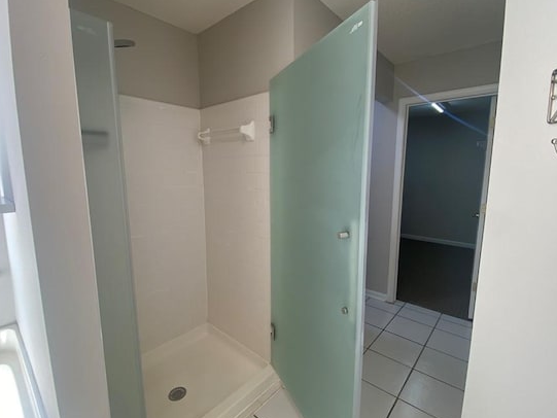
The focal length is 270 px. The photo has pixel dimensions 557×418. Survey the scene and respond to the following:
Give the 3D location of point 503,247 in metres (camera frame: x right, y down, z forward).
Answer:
(0.79, 0.13, 0.93)

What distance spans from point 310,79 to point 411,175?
5.08 metres

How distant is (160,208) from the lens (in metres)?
2.05

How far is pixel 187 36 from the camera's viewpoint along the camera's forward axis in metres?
2.08

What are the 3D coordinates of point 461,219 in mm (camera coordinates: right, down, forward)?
(3559, 208, 5153)

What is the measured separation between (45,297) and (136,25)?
76.4 inches

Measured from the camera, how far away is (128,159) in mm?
1837

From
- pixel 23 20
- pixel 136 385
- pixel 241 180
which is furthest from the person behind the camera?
pixel 241 180

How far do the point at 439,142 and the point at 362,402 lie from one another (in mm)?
4994

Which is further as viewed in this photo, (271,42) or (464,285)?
(464,285)

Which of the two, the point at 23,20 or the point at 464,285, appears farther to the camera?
the point at 464,285

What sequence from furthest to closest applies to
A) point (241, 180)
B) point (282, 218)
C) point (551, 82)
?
point (241, 180) > point (282, 218) > point (551, 82)

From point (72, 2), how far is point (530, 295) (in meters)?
2.55

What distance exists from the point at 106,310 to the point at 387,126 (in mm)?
2803

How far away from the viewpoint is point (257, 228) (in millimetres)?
1891

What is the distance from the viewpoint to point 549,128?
2.65 feet

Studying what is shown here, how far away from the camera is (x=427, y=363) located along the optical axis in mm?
1973

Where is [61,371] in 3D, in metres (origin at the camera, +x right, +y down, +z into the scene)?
(-0.47, 0.35, 0.58)

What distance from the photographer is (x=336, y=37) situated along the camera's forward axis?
1.10 metres

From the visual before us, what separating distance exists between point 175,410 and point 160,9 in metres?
2.60

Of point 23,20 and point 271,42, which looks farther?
point 271,42

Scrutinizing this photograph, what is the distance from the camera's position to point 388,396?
170 cm

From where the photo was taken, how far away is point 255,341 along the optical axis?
202cm
